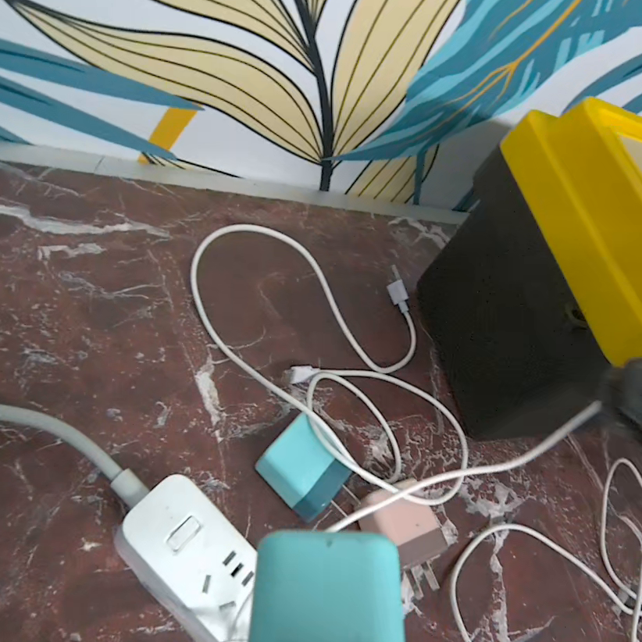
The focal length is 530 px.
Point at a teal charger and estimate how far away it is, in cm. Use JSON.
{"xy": [300, 468], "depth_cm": 29.4}
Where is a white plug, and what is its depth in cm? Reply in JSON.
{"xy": [180, 543], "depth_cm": 24.9}
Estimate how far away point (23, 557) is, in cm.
24.0
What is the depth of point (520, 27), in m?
0.416
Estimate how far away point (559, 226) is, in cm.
30.5
